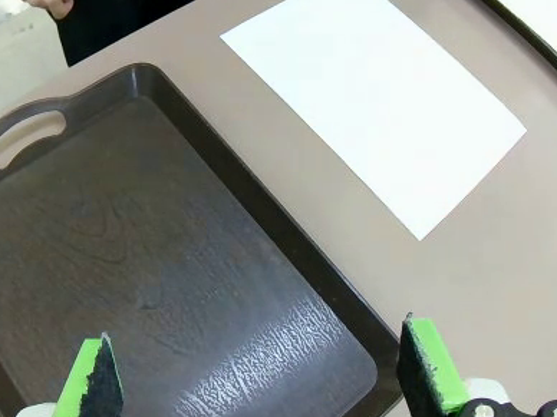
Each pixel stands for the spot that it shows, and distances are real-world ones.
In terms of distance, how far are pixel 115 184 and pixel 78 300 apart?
0.11 metres

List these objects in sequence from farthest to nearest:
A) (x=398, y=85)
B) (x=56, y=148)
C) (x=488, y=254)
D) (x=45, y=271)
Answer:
1. (x=398, y=85)
2. (x=488, y=254)
3. (x=56, y=148)
4. (x=45, y=271)

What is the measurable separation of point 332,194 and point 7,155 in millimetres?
309

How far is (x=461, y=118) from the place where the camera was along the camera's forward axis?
54.0cm

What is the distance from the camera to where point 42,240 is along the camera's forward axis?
422 mm

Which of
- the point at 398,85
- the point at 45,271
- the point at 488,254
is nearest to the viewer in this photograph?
the point at 45,271

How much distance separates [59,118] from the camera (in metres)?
0.45

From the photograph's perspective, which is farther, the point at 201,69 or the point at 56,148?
the point at 201,69

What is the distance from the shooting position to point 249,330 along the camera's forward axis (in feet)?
1.39

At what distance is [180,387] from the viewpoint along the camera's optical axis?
0.40m

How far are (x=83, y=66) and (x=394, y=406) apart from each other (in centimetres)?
43.9

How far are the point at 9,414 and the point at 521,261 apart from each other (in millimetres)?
493

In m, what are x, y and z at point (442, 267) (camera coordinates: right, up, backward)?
(0.157, -0.057, -0.476)

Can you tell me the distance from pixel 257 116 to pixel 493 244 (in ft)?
0.88

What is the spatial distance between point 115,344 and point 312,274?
17.6 cm

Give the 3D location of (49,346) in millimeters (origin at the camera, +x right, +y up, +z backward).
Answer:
(-188, -118, -393)

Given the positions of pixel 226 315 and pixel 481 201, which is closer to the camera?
pixel 226 315

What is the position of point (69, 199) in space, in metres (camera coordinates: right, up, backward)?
(-0.187, 0.006, -0.438)

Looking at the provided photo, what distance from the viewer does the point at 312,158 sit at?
494 mm

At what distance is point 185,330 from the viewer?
416mm

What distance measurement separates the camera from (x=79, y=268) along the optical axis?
16.51 inches

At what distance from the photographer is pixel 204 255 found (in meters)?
0.44

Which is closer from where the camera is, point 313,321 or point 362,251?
point 313,321
